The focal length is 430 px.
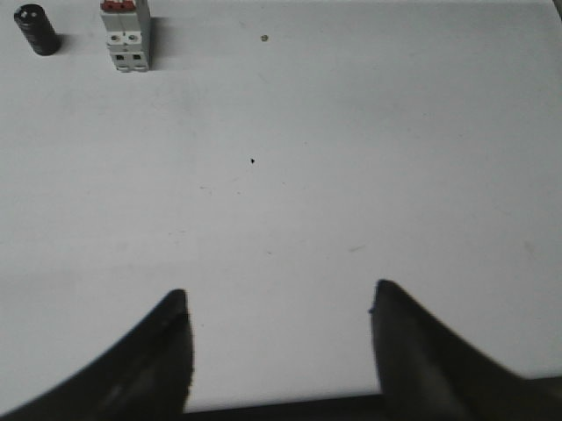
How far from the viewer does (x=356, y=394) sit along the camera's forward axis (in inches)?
14.34

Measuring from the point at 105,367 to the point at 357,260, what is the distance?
1.162 ft

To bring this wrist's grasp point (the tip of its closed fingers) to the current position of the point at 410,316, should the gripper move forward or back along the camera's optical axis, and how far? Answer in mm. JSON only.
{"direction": "back", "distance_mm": 24}

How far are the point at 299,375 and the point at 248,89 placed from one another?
30.2 centimetres

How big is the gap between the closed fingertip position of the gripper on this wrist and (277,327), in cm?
27.8

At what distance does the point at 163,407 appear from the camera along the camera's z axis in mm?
77

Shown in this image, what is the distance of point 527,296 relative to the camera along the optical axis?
41.0 centimetres

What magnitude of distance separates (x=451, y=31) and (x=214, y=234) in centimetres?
39.2

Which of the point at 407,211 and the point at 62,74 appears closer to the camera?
the point at 407,211

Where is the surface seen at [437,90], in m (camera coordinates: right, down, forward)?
(0.185, -0.127, 0.505)

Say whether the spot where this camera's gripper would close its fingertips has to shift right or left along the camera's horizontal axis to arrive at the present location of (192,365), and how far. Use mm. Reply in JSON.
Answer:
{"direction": "left", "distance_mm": 22}

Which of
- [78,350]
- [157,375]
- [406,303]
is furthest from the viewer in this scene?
[78,350]

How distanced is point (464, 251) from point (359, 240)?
103 millimetres

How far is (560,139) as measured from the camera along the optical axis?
1.604 feet

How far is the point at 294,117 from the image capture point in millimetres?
476

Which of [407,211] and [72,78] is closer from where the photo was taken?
[407,211]

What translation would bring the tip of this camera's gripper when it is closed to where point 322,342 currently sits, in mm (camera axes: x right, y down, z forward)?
(36, 93, 263)

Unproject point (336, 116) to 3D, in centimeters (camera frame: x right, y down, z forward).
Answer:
(6.5, -9.3, 48.0)

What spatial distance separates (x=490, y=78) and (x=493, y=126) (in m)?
0.07

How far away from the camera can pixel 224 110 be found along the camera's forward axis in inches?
18.60

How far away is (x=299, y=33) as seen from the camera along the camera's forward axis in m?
0.53

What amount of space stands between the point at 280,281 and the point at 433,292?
143 millimetres

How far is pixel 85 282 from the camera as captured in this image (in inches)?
15.22

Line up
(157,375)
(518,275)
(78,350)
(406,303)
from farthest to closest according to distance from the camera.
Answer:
1. (518,275)
2. (78,350)
3. (406,303)
4. (157,375)

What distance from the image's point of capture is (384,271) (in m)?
0.41

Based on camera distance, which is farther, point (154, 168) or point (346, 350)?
point (154, 168)

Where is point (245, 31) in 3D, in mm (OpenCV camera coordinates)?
(-39, -203, 520)
